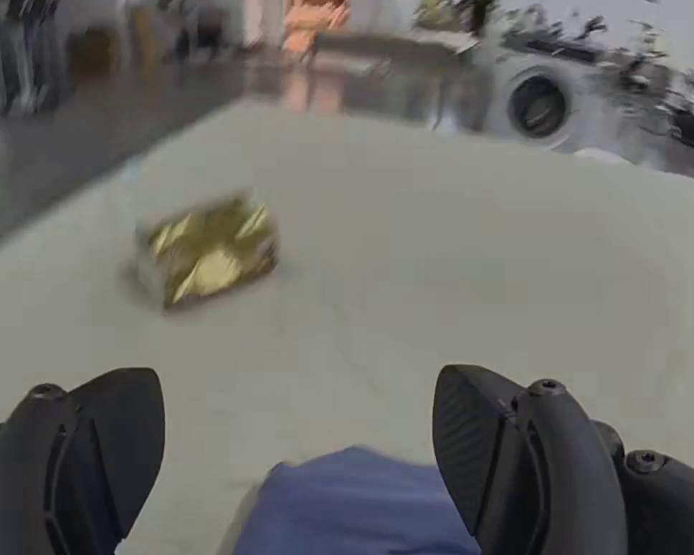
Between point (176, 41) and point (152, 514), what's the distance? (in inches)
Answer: 247 in
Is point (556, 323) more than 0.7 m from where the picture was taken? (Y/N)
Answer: N
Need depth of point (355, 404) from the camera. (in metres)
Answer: 0.38 m
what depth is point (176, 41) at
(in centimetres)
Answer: 485 cm
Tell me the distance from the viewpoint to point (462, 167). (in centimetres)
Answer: 88 cm
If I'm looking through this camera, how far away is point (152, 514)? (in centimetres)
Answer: 27 cm
